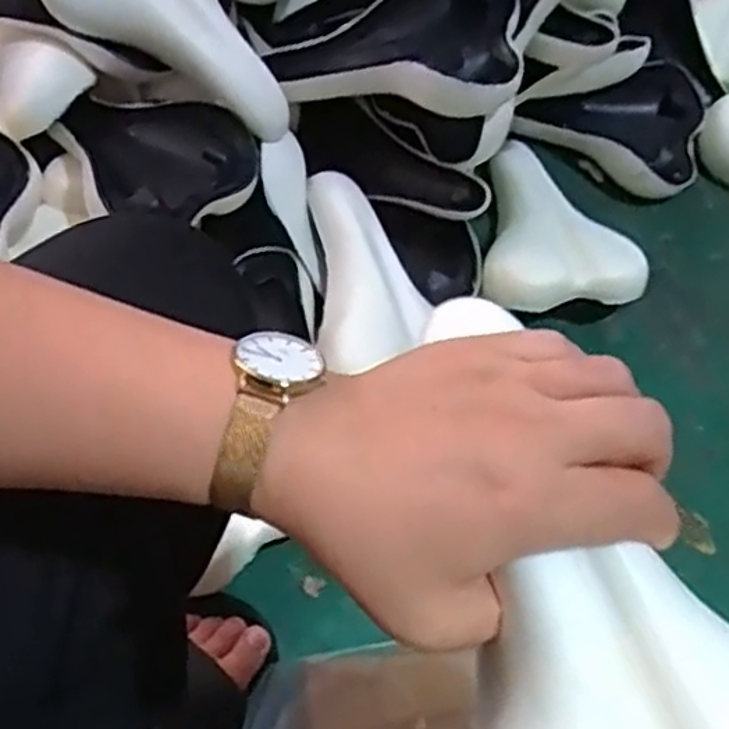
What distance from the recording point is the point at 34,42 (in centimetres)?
78.3

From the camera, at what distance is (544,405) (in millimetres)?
296

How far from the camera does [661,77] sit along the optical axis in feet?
3.272

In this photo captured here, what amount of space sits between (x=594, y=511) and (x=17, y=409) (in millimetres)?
192

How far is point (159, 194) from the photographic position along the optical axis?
30.04 inches

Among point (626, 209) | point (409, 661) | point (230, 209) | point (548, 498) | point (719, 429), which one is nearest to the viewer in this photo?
point (548, 498)

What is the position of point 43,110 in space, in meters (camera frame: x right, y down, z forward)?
(-0.292, -0.231, 0.773)

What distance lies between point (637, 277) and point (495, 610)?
0.613m

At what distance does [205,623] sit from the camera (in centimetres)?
69.5

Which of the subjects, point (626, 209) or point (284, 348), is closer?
point (284, 348)

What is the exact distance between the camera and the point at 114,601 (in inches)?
17.95

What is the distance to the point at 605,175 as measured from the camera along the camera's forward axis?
3.311 feet

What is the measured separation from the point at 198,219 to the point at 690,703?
0.589 m

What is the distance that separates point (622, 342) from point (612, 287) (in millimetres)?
72

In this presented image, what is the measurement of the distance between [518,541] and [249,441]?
0.091 m

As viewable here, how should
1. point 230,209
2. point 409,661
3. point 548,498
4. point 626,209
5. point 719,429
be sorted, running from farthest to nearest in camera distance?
point 626,209 → point 719,429 → point 230,209 → point 409,661 → point 548,498

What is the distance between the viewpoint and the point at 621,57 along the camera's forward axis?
0.913 metres

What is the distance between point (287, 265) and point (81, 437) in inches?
21.58

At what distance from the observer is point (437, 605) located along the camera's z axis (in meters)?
0.291

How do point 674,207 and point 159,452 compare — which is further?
point 674,207

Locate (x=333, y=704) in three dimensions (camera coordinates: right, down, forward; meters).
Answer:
(-0.017, 0.180, 0.482)

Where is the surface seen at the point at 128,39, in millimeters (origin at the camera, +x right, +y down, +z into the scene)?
(-215, -296, 774)
